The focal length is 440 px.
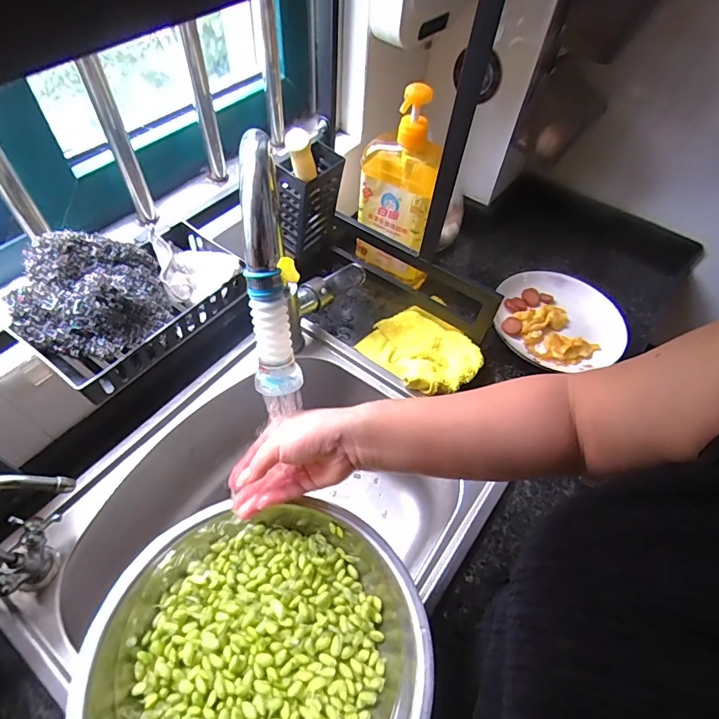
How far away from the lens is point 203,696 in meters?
0.329

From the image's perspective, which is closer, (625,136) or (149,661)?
(149,661)

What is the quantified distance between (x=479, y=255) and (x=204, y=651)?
27.07 inches

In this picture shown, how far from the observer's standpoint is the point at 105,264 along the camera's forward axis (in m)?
0.357

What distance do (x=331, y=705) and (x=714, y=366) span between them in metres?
0.360

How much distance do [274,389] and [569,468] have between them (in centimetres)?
25.0

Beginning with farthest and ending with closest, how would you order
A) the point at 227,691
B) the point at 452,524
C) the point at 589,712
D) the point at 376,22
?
the point at 376,22 → the point at 452,524 → the point at 227,691 → the point at 589,712

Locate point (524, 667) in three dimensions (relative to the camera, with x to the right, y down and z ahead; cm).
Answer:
(9.2, 17.3, 24.0)

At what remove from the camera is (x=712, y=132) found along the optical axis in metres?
0.699

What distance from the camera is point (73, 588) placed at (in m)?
0.479

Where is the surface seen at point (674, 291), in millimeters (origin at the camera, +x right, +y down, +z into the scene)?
(569, -122, 813)

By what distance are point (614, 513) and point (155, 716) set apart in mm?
361

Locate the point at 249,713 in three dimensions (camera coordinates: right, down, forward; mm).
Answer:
(-86, 275, 326)

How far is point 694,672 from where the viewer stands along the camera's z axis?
183mm

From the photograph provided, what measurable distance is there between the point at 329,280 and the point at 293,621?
1.372ft

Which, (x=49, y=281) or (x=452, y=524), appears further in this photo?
(x=452, y=524)

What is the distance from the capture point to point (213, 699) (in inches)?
13.01

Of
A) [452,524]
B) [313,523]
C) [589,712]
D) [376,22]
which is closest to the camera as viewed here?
[589,712]

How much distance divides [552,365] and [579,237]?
0.322 metres

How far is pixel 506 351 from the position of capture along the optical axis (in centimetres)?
64.5

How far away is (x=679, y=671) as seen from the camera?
0.613ft

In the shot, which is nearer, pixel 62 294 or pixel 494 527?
pixel 62 294

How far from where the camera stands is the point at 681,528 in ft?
0.704
